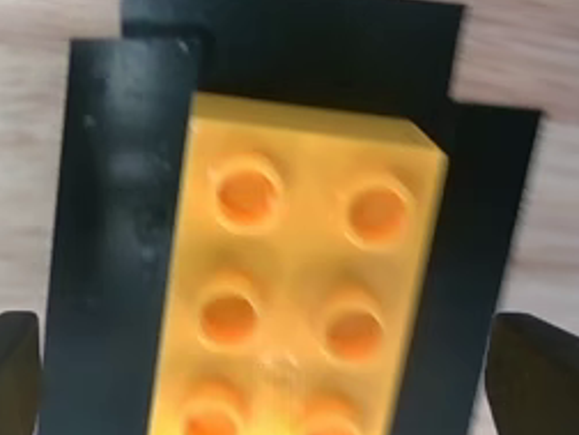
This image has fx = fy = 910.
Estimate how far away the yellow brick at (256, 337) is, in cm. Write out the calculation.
Actual size ≈ 3.2 cm
Opposite edges: (164, 325), (403, 357)
Size in pixels = √((403 − 164)² + (357 − 325)²) = 241 px
Distance from the camera = focal length × actual size ÷ size in pixels = 910 × 3.2 ÷ 241 = 12.1 cm
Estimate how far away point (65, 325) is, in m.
0.144
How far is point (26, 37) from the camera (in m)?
0.132
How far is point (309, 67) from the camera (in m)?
0.132
